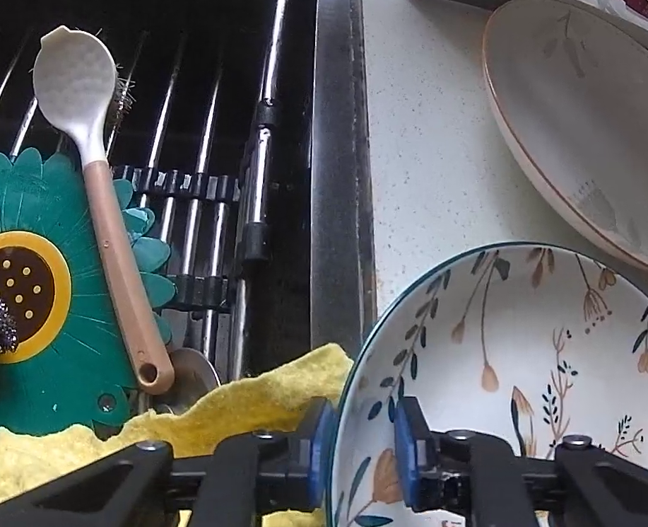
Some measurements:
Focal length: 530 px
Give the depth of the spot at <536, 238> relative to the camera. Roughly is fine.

24 centimeters

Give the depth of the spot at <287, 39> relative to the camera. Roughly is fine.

27 centimeters

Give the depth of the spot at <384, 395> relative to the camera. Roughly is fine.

17 centimeters

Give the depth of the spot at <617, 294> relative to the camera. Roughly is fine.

20 centimeters

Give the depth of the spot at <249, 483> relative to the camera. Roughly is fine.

8 centimeters

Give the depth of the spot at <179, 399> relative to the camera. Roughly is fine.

23 centimeters

